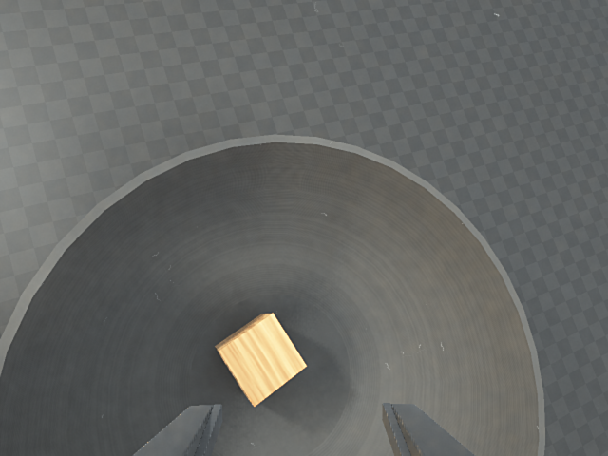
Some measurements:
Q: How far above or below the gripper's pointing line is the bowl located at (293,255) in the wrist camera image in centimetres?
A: Up: 3 centimeters
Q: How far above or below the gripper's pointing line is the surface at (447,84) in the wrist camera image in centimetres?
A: Up: 13 centimeters
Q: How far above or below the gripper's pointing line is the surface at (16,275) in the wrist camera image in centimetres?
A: Up: 2 centimeters
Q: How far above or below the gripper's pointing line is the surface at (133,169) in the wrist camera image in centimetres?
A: Up: 7 centimeters
